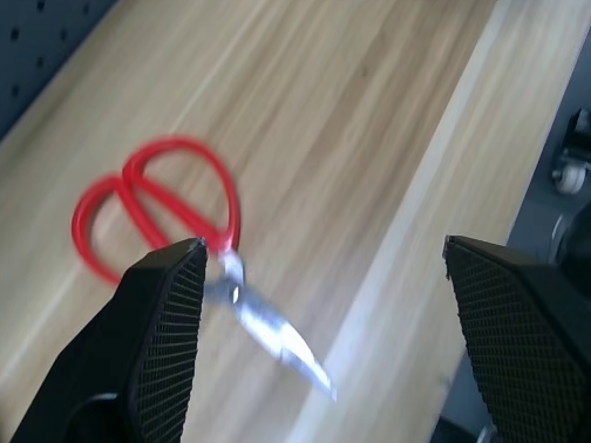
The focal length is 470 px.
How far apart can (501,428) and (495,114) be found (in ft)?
0.652

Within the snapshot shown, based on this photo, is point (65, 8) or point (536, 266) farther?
point (65, 8)

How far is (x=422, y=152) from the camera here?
0.784 ft

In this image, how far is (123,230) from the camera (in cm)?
24.3

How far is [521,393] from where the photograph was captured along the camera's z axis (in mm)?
74

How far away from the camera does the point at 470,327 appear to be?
9.6cm

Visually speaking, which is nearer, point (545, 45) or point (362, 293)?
point (362, 293)

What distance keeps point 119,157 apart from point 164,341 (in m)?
0.209

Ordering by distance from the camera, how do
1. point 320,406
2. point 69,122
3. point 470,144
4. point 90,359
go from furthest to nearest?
point 69,122 > point 470,144 > point 320,406 > point 90,359

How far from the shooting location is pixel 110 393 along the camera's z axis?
5.8 centimetres

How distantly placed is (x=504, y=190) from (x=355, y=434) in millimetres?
134

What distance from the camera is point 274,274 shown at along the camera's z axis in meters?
0.225

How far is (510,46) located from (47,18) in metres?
0.269

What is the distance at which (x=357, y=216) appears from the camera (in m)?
0.231

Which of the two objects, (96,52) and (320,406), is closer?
(320,406)

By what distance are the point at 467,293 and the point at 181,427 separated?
6.3 cm

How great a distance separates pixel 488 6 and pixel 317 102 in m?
0.119

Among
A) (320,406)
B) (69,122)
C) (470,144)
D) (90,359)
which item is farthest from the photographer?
(69,122)

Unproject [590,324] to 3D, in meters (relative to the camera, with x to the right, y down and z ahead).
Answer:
(0.043, 0.015, 0.067)

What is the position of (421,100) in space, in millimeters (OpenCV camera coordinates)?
(69, -66, 250)

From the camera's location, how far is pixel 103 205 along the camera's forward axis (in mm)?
249

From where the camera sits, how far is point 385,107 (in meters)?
0.251

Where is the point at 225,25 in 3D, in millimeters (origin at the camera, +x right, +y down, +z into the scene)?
(-44, -124, 285)
